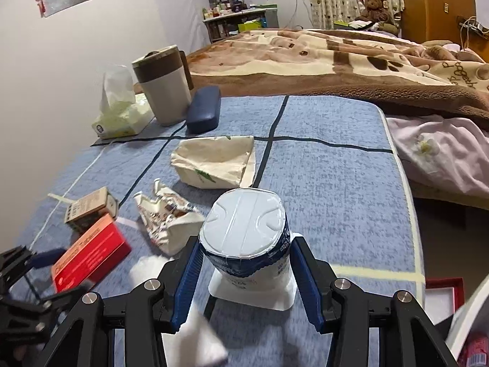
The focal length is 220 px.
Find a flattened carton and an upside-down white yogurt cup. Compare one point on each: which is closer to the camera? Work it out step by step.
Flattened carton: pixel (216, 160), depth: about 25.9 cm
Upside-down white yogurt cup: pixel (245, 237), depth: about 10.1 cm
Depths: 10.1 < 25.9
Closer to the camera: upside-down white yogurt cup
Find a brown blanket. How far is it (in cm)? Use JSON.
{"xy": [374, 59], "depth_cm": 60.5}
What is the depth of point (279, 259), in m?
0.106
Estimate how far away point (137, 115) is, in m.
0.379
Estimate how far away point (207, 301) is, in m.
0.159
